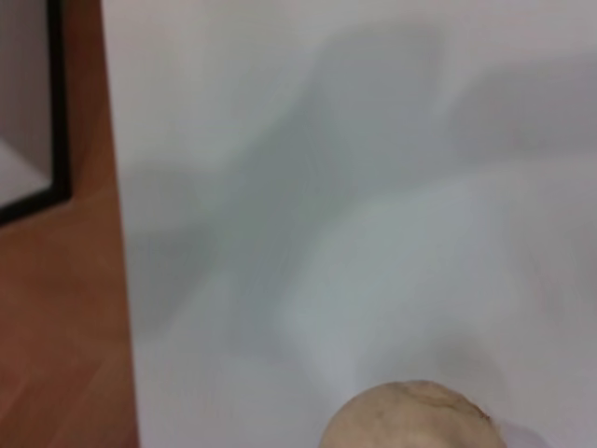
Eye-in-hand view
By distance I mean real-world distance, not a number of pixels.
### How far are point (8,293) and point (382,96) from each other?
I'd say 127.7 cm.

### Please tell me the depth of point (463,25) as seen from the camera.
Close to 35.6 cm.

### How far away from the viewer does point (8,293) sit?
It's roughly 135.3 cm from the lens.

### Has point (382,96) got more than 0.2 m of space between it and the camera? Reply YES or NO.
YES

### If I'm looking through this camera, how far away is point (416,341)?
The camera is 28.0 cm from point (416,341).

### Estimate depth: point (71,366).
Point (71,366) sits about 123.2 cm away.

